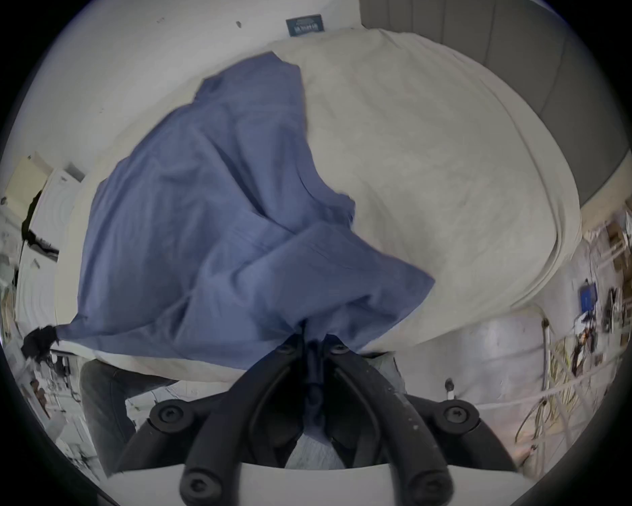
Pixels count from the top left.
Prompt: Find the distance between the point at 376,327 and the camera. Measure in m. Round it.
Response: 0.12 m.

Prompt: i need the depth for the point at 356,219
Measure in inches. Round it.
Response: 6 in.

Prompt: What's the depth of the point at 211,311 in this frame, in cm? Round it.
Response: 14 cm.

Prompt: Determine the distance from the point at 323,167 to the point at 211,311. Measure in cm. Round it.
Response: 16 cm.

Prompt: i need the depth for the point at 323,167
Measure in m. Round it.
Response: 0.17 m.

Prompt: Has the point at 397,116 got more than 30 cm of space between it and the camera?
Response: No.

